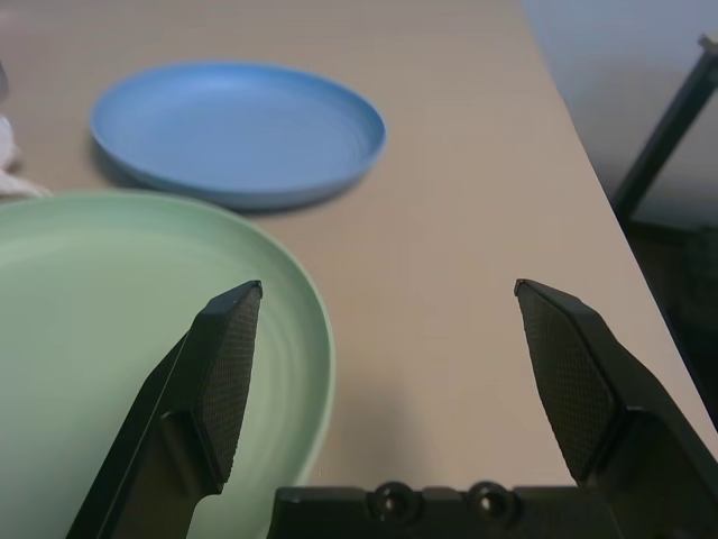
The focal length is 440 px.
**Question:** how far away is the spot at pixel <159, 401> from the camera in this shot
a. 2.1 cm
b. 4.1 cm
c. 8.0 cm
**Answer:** c

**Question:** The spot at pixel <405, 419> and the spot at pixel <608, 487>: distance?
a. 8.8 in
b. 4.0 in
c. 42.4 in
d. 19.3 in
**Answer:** b

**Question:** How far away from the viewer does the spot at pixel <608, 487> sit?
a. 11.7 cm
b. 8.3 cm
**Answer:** b

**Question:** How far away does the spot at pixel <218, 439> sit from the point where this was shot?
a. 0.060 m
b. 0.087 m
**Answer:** b

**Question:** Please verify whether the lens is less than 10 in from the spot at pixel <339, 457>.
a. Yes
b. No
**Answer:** a

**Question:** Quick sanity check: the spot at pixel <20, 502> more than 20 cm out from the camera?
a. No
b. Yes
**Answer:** a

